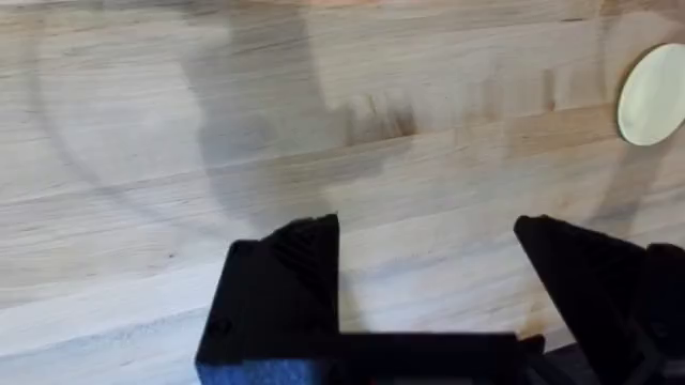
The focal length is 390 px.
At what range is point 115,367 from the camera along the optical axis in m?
0.382

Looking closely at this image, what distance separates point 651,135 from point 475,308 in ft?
0.976

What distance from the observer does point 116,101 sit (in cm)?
30.4

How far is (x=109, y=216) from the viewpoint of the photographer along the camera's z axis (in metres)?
0.333

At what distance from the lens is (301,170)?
367 mm

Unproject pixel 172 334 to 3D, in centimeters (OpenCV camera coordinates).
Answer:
(-16.6, 13.7, 38.7)

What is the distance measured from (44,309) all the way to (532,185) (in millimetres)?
509

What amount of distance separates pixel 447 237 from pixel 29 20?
1.371ft

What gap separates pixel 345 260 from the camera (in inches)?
16.33

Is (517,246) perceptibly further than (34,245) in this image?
Yes

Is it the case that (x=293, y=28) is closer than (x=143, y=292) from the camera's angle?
Yes

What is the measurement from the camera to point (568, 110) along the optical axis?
1.413 ft

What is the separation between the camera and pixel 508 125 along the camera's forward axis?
1.362ft

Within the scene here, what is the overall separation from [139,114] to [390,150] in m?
0.224

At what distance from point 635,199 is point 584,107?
0.563 feet

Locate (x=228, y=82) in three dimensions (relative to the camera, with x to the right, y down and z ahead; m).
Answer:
(-0.092, -0.094, 0.323)

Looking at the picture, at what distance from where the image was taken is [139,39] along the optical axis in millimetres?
295

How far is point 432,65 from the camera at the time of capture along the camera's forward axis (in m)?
0.368

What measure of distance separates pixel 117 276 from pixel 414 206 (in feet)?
0.968

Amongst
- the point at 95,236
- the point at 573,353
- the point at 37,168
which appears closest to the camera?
the point at 37,168

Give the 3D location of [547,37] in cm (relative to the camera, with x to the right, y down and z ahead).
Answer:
(20.9, -15.9, 39.2)

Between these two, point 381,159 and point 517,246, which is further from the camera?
point 517,246

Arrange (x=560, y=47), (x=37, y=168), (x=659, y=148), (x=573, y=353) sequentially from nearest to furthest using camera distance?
(x=37, y=168) → (x=560, y=47) → (x=659, y=148) → (x=573, y=353)
